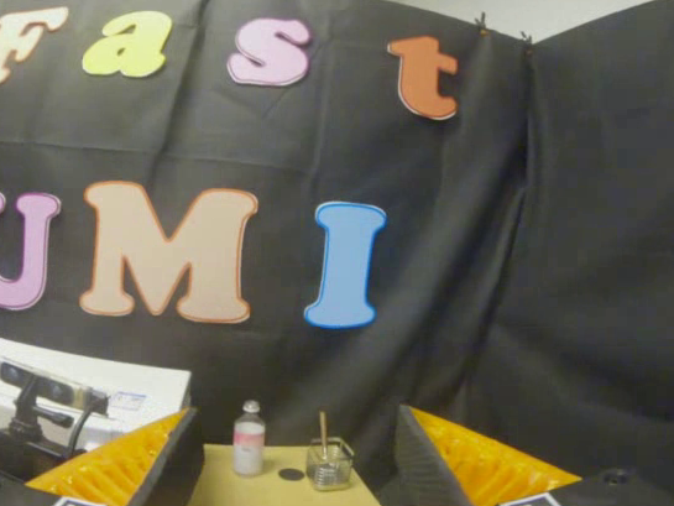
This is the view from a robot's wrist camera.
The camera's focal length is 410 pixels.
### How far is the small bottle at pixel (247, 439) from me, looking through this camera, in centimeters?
About 68.6 cm

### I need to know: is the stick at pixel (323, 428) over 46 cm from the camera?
Yes

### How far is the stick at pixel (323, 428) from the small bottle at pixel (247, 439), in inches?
About 6.4 in

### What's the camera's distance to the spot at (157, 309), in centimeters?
About 76.7 cm

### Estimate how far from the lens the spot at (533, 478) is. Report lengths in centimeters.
About 8.6 cm

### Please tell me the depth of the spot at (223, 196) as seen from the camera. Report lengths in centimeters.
About 80.9 cm

